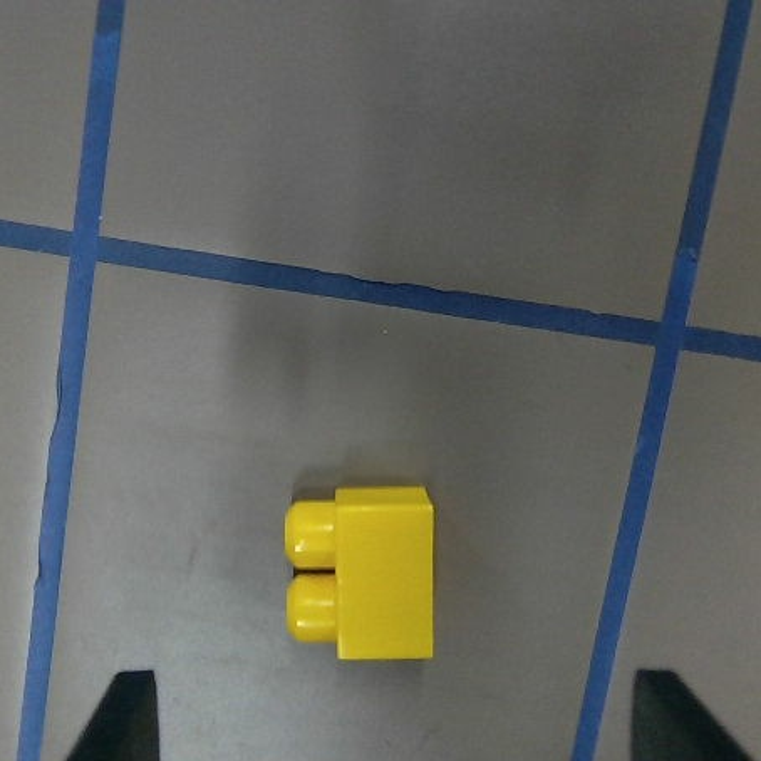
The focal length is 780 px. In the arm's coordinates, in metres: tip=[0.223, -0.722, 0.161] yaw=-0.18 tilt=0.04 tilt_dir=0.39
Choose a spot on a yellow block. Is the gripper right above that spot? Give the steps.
Yellow block: pixel (359, 543)
Spot straight below the gripper: (365, 525)
Gap right in the picture ≈ -0.003 m
Gap up in the picture ≈ -0.008 m
Picture right, in the arm's axes = (cos(yaw), sin(yaw)) = (cos(-0.18), sin(-0.18)) = (0.984, -0.179)
Picture up, in the arm's axes = (-sin(yaw), cos(yaw)) = (0.179, 0.984)
Move = gap right × picture right + gap up × picture up = -0.003 × (0.984, -0.179) + (-0.008) × (0.179, 0.984) = (-0.004, -0.007) m
Target = tip + move = (0.223, -0.722) + (-0.004, -0.007) = (0.219, -0.729) m
Distance to move = √((-0.004)² + (-0.007)²) = 0.008 m
Lined up (within 0.02 m)? 0.008 < 0.02, so yes
